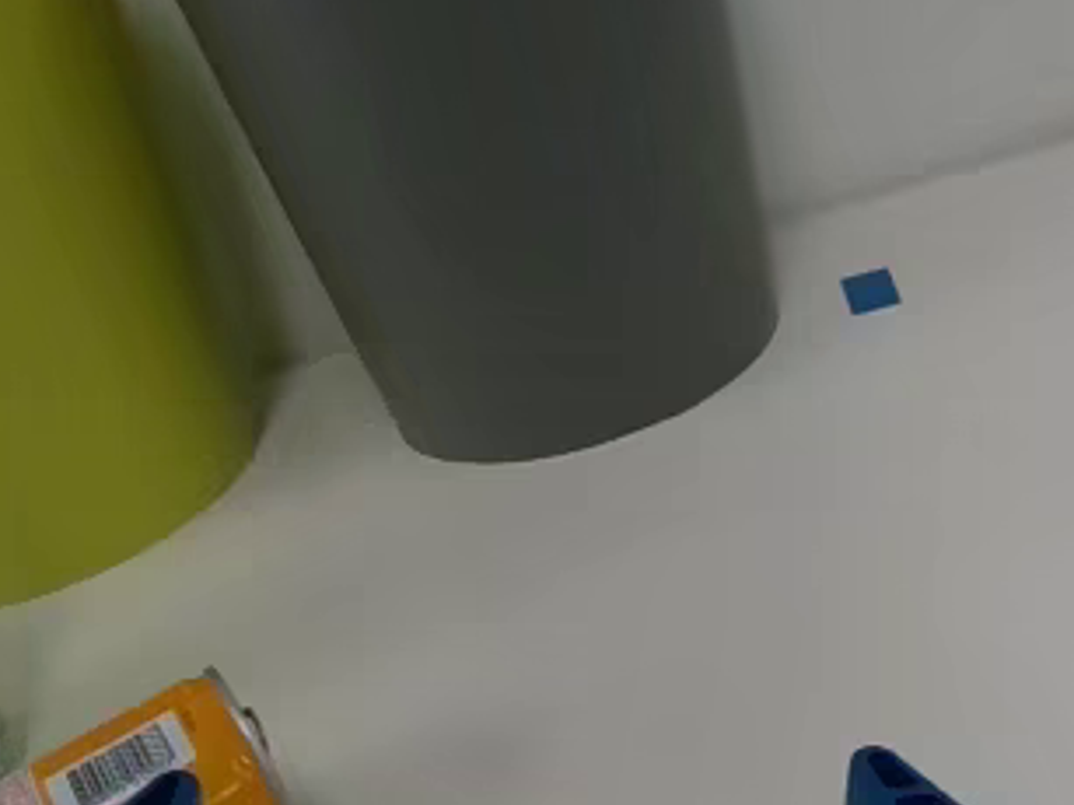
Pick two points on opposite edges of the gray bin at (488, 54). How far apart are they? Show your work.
Actual size ≈ 16.2 cm
Edge pixels: (271, 173), (726, 21)
Size in the image = √((726 − 271)² + (173 − 21)²) = 480 px
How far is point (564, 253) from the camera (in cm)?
44.9
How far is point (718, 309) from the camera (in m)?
0.48
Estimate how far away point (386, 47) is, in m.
0.41
